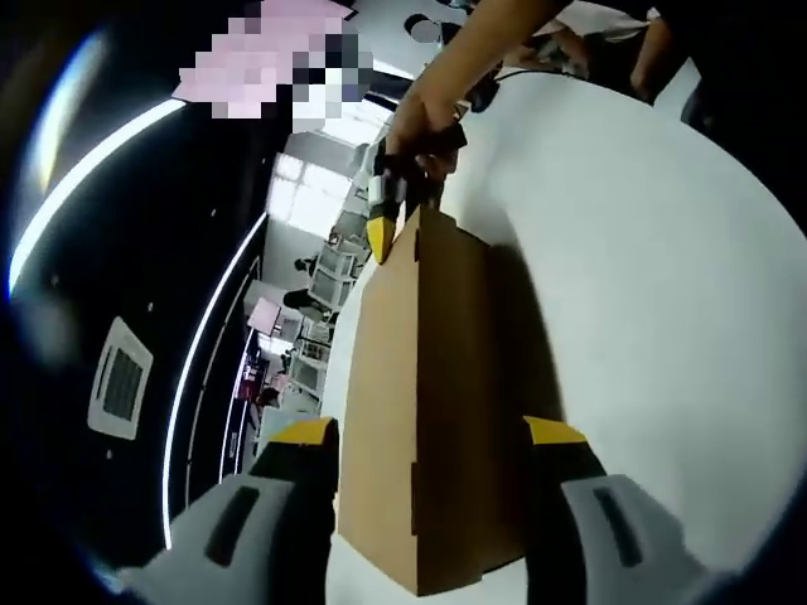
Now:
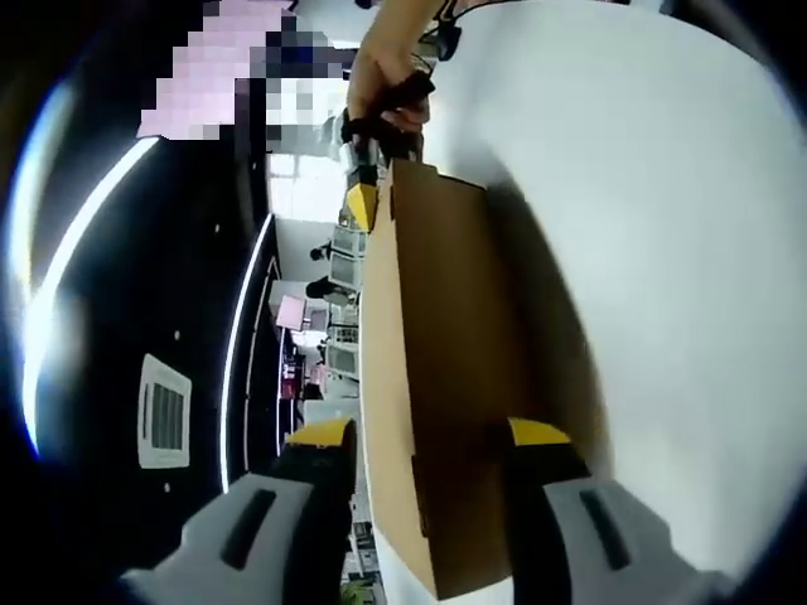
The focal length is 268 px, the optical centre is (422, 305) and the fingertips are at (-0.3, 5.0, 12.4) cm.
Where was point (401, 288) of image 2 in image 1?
[418, 322]
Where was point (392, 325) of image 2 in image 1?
[401, 355]
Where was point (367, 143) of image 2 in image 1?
[397, 180]
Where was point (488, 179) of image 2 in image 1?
[495, 238]
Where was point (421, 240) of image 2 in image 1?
[438, 284]
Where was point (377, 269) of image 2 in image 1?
[384, 299]
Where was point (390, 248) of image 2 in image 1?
[408, 286]
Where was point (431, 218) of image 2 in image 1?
[446, 268]
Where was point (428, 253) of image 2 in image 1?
[439, 299]
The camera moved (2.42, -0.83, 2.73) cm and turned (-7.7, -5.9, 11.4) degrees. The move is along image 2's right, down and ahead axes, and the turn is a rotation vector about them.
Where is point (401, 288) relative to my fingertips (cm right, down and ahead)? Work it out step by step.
In image 1: (418, 322)
Lens distortion: small
Corrected for the turn = (418, 322) rotated by (7.7, 5.9, -11.4) degrees = (445, 284)
Shift in x = 445 - 401 = 44 px
Pixels from centre = 445 - 422 = 23 px
Depth = (focal length * move right - pixels from centre * move ahead) / shift = (268 * 2.42 - 23 * 2.73) / 44 = (648.56 - 62.79) / 44 = 585.77 / 44 = 13.3 cm
Right of the camera = (x - centre x) * depth / focal length = (401 - 422) * 13.3 / 268 = -1.0 cm
Down from the camera = (y - centre y) * depth / focal length = (288 - 305) * 13.3 / 268 = -0.8 cm
Offset = (right, down, depth) - fingertips = (-1.0, -0.8, 13.3) - (-0.3, 5.0, 12.4) = (-0.7, -5.8, 0.9) cm
Would closing now pinch that exact spot? no
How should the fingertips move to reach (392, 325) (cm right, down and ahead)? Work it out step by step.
In image 1: (401, 355)
Lens distortion: small
Corrected for the turn = (401, 355) rotated by (7.7, 5.9, -11.4) degrees = (435, 319)
Shift in x = 435 - 392 = 43 px
Pixels from centre = 435 - 422 = 13 px
Depth = (focal length * move right - pixels from centre * move ahead) / shift = (268 * 2.42 - 13 * 2.73) / 43 = (648.56 - 35.49) / 43 = 613.07 / 43 = 14.3 cm
Right of the camera = (x - centre x) * depth / focal length = (392 - 422) * 14.3 / 268 = -1.6 cm
Down from the camera = (y - centre y) * depth / focal length = (325 - 305) * 14.3 / 268 = 1.1 cm
Offset = (right, down, depth) - fingertips = (-1.6, 1.1, 14.3) - (-0.3, 5.0, 12.4) = (-1.3, -3.9, 1.9) cm
Would closing now pinch that exact spot? no
